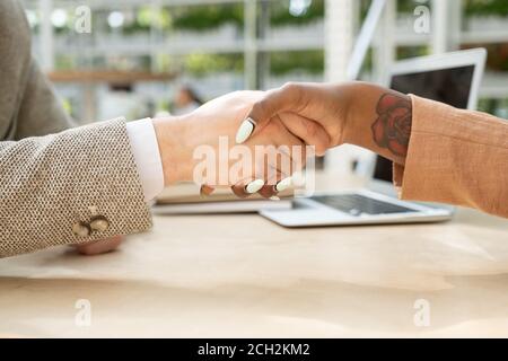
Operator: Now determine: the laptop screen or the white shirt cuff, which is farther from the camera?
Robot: laptop screen
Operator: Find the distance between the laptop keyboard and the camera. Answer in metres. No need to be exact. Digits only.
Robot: 1.3
